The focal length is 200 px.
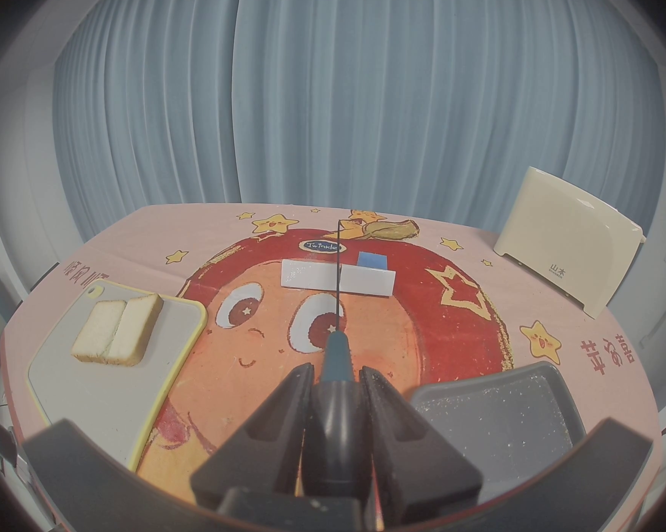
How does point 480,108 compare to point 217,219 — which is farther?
point 480,108

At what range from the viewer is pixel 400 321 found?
0.566 feet

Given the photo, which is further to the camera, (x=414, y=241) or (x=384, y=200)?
(x=384, y=200)

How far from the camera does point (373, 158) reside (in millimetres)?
745

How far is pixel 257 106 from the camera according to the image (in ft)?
2.238

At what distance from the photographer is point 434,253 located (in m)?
0.274

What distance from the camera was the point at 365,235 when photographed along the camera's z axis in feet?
1.019

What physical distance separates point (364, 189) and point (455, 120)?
501 millimetres

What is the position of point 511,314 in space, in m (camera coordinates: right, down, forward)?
(0.207, 0.056, 0.174)

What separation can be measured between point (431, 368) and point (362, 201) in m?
0.835

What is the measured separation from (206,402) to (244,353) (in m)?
0.048

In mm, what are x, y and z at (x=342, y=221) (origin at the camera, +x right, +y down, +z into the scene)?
(16, -81, 352)

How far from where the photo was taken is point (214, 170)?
867 mm

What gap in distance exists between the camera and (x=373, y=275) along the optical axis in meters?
0.192

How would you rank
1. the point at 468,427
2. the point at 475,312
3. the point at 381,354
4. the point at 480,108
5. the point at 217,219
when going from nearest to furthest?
the point at 468,427, the point at 381,354, the point at 475,312, the point at 217,219, the point at 480,108

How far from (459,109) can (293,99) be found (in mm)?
684

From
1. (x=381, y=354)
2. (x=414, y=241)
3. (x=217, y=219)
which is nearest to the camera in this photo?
(x=381, y=354)

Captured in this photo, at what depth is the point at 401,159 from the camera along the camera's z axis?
74.2 cm

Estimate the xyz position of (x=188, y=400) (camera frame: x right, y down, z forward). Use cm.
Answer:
(-10.5, 9.6, 10.5)

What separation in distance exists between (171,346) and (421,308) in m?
0.238

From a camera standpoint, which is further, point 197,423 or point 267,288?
point 267,288

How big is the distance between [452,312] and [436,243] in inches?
6.08

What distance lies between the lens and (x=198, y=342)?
145 mm
